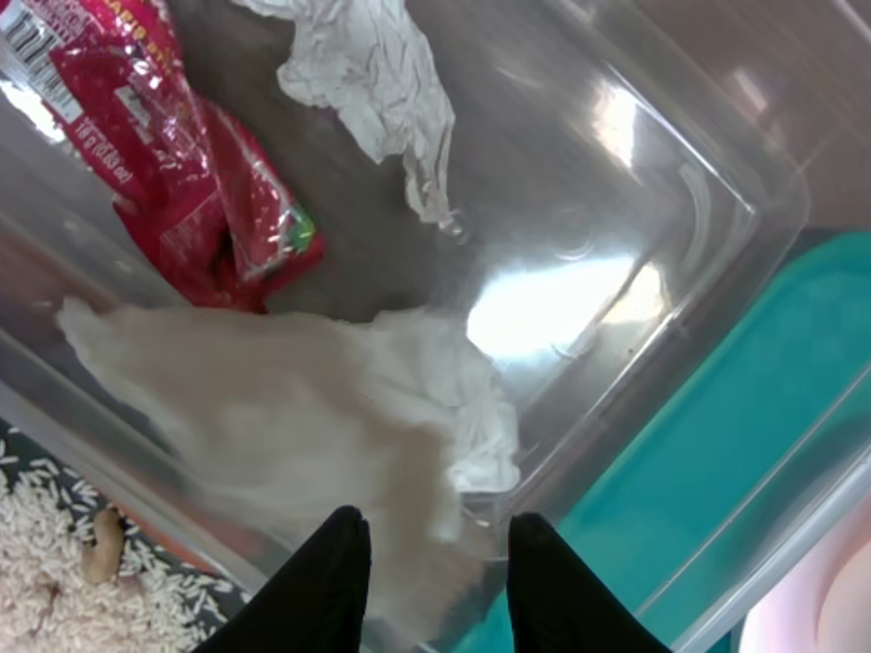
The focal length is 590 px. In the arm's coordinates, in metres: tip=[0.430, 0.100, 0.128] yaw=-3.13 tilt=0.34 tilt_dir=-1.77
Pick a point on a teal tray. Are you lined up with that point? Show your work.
Teal tray: pixel (831, 307)
Where the gripper would land: (414, 382)
Error right in the image ≈ 0.161 m
Error up in the image ≈ 0.027 m
Image right, in the arm's axes = (cos(yaw), sin(yaw)) = (cos(-3.13), sin(-3.13)) = (-1.000, -0.012)
Image up, in the arm's axes = (-sin(yaw), cos(yaw)) = (0.012, -1.000)
Move = error right × image right + error up × image up = 0.161 × (-1.000, -0.012) + 0.027 × (0.012, -1.000) = (-0.161, -0.029) m
Target = tip + move = (0.430, 0.100) + (-0.161, -0.029) = (0.269, 0.071) m
Length of the move = √((-0.161)² + (-0.029)²) = 0.164 m
Lined up (within 0.02 m)? 0.164 ≥ 0.02, so no
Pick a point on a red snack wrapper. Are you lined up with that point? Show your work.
Red snack wrapper: pixel (218, 227)
Where the gripper would land: (414, 382)
Error right in the image ≈ -0.062 m
Error up in the image ≈ 0.053 m
Image right, in the arm's axes = (cos(yaw), sin(yaw)) = (cos(-3.13), sin(-3.13)) = (-1.000, -0.012)
Image up, in the arm's axes = (-sin(yaw), cos(yaw)) = (0.012, -1.000)
Move = error right × image right + error up × image up = -0.062 × (-1.000, -0.012) + 0.053 × (0.012, -1.000) = (0.063, -0.052) m
Target = tip + move = (0.430, 0.100) + (0.063, -0.052) = (0.493, 0.048) m
Length of the move = √(0.063² + (-0.052)²) = 0.082 m
Lined up (within 0.02 m)? 0.082 ≥ 0.02, so no
